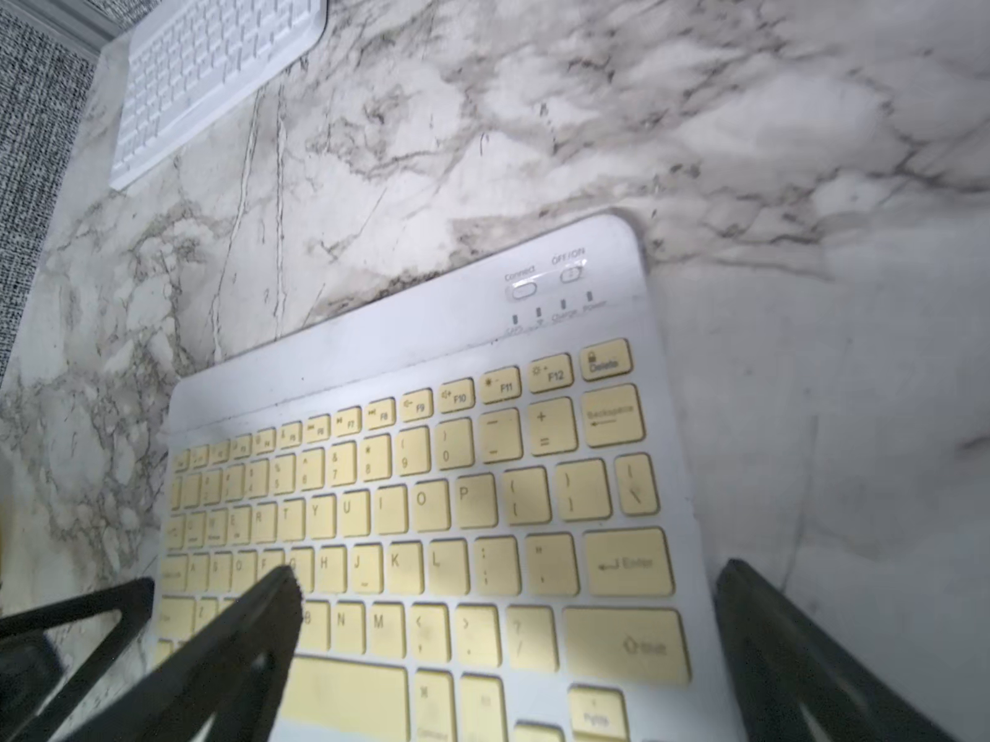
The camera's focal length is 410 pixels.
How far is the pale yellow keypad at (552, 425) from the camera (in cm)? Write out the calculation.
Actual size ≈ 1.4 cm
Edges: (527, 429), (575, 423)
Size in the image = √((575 − 527)² + (429 − 423)²) = 48 px
Distance = focal length × actual size / size in the image = 410 × 1.4 / 48 = 12.0 cm
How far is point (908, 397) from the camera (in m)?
0.084
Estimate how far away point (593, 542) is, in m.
0.107
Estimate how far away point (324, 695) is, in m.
0.139
